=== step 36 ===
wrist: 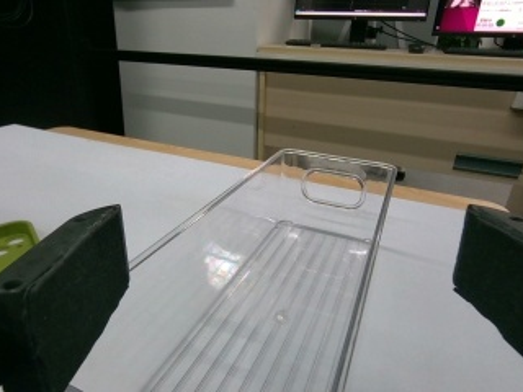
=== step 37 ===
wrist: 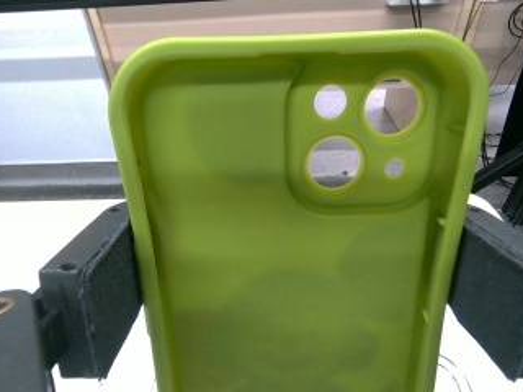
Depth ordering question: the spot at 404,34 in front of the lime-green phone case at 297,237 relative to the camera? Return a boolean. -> true
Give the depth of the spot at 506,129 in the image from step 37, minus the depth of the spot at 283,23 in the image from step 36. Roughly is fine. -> -0.61 m
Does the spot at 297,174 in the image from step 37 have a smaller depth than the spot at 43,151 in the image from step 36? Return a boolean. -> true
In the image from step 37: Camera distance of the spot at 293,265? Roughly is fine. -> ~0.08 m
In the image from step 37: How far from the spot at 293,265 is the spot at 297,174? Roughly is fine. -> ~0.02 m
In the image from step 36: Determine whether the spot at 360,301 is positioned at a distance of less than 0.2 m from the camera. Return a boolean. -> true
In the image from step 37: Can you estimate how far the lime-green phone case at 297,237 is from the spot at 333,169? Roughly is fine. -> ~1.41 m
